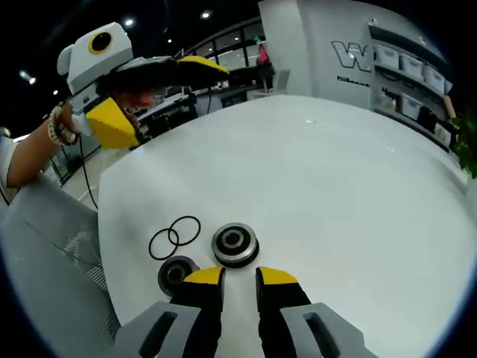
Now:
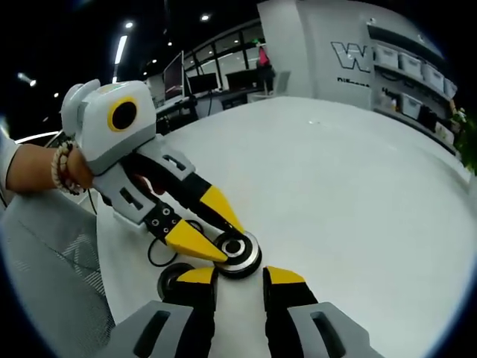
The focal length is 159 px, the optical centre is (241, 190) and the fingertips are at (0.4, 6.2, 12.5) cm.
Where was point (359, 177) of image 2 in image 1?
[355, 176]
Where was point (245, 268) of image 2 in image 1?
[242, 259]
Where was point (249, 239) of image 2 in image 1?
[246, 232]
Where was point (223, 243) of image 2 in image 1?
[223, 235]
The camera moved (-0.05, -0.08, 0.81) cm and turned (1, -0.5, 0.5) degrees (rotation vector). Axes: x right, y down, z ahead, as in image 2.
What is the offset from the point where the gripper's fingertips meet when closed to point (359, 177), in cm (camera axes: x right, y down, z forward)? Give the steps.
In image 1: (355, 176)
Lens distortion: too large to triangulate
Depth by eye ≈ 20.0 cm
Right of the camera ≈ 18.9 cm
Down from the camera ≈ -2.1 cm
Offset = (right, down, depth) − fingertips = (18.9, -2.1, 20.0) − (0.4, 6.2, 12.5) = (18.5, -8.3, 7.5) cm
Would the fingertips close on that exact spot? no
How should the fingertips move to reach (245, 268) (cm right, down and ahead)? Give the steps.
In image 1: (242, 259)
Lens distortion: small
Without the rotation = (242, 259) rotated by (-1, 0.5, -0.5) degrees = (244, 262)
Parallax in y = 262 − 268 = -6 px, too small to triangulate
Depth by eye ≈ 11.6 cm
Right of the camera ≈ 0.4 cm
Down from the camera ≈ 6.3 cm
Offset = (right, down, depth) − fingertips = (0.4, 6.3, 11.6) − (0.4, 6.2, 12.5) = (0.0, 0.1, -0.9) cm
Would the fingertips close on that exact spot? yes
